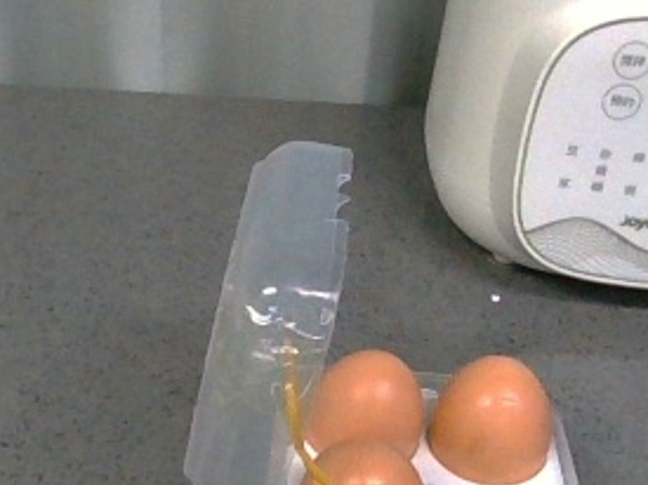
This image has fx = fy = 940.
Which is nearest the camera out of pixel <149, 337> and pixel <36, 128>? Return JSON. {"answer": "pixel <149, 337>"}
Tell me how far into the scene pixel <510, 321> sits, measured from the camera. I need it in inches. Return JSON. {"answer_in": 18.8}
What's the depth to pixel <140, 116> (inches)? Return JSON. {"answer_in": 27.4}
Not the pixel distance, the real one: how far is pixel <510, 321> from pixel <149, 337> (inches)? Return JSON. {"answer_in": 7.1}
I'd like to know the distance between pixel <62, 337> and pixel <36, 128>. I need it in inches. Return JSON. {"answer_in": 10.9}
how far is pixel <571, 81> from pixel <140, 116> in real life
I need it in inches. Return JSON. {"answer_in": 14.5}
